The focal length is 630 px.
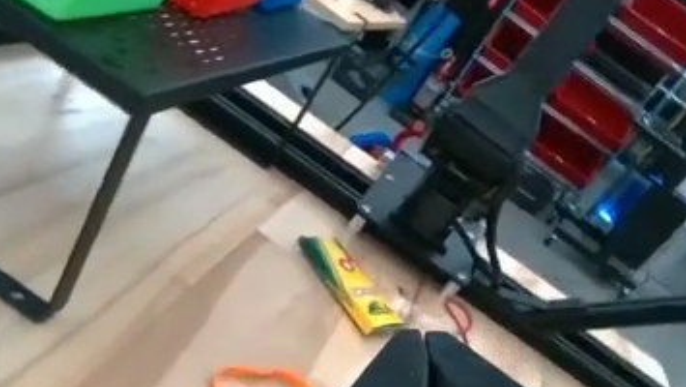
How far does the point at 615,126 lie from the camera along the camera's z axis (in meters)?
3.95

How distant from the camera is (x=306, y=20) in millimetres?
517

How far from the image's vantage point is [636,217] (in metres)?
3.71

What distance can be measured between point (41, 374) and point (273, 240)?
227mm

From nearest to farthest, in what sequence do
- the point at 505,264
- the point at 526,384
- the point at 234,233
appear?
1. the point at 234,233
2. the point at 526,384
3. the point at 505,264

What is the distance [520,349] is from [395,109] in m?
2.90

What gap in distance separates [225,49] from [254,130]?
0.24m

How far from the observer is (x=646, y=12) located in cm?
374.1

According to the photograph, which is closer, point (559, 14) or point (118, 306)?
point (118, 306)

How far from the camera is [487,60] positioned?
372.7 cm

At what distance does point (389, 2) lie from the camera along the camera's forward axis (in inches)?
90.70

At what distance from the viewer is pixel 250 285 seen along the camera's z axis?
429mm

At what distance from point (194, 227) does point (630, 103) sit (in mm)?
3957

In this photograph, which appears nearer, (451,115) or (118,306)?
(118,306)

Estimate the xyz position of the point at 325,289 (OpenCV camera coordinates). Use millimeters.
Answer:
(-13, 73, 473)

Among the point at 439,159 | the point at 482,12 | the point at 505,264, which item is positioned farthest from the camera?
the point at 482,12

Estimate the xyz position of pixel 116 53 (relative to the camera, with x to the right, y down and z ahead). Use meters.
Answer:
(-0.095, -0.059, 0.275)

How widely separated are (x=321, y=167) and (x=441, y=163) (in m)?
0.12

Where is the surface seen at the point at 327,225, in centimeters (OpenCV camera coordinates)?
(-1.3, 2.9, 56.4)

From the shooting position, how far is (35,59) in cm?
52.5

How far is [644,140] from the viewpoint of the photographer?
3.80 meters

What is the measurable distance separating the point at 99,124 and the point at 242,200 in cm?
12.2

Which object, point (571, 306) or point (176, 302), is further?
point (571, 306)
